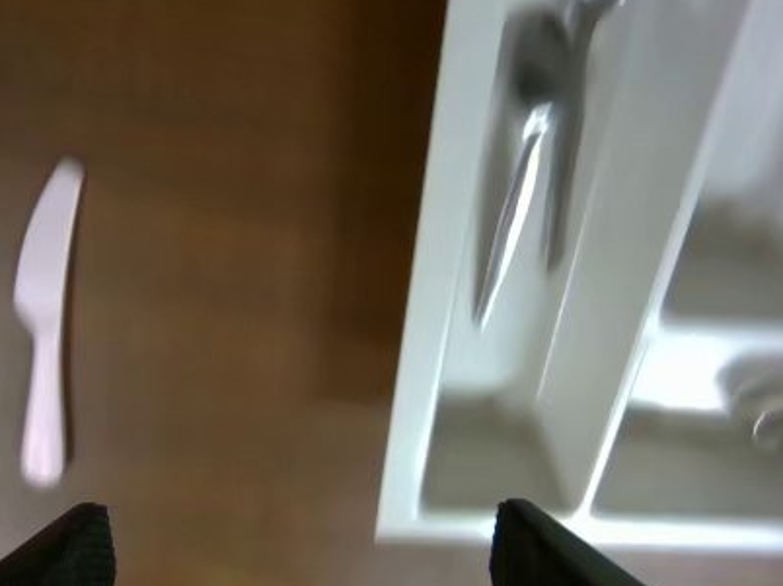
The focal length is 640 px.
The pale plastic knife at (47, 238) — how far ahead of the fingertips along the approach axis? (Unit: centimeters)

19.1cm

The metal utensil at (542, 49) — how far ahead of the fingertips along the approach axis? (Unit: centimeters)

18.3cm

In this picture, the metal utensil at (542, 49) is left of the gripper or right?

right

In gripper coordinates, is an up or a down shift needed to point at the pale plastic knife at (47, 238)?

down

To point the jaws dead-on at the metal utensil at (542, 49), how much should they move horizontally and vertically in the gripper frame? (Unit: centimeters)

8.8cm to the right and 5.6cm up

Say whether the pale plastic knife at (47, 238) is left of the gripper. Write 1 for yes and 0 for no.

1

